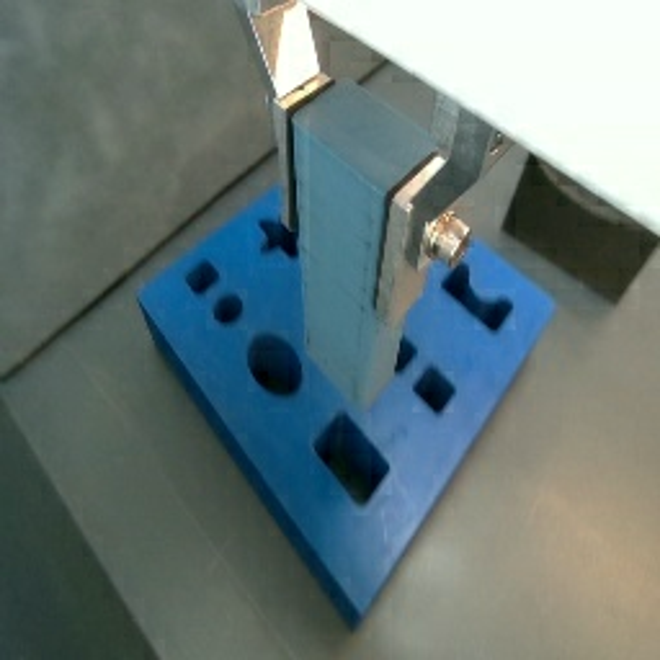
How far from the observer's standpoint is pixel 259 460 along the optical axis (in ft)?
0.797

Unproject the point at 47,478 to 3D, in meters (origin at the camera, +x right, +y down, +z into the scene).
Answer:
(-0.194, 0.077, 0.282)

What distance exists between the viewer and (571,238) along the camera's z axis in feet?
1.231

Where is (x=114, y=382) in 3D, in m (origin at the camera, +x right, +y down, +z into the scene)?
(-0.165, 0.030, 0.319)

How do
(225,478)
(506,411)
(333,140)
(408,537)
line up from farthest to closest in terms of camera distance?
(506,411) > (225,478) > (408,537) > (333,140)

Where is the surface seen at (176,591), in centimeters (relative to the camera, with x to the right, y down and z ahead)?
(-9.2, 12.2, 25.2)

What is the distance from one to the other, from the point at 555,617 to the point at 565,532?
45 millimetres

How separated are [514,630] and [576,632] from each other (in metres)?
0.039

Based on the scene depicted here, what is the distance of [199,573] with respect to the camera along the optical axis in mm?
257

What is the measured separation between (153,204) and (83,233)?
0.209ft

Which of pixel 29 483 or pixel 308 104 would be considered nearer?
pixel 308 104

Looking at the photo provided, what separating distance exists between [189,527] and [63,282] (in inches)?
7.72

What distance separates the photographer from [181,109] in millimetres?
397

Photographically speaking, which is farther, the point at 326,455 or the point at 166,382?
the point at 166,382

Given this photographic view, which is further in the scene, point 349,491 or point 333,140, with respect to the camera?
point 349,491

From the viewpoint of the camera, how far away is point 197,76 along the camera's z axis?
40.6 cm

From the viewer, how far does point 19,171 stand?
0.320m

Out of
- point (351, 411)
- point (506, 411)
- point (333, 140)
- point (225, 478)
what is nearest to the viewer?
point (333, 140)

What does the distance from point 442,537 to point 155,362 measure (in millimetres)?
240

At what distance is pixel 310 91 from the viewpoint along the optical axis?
0.135m

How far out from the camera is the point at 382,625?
247mm

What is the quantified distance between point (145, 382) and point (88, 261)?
0.340 feet

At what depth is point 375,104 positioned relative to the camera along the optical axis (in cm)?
13.3
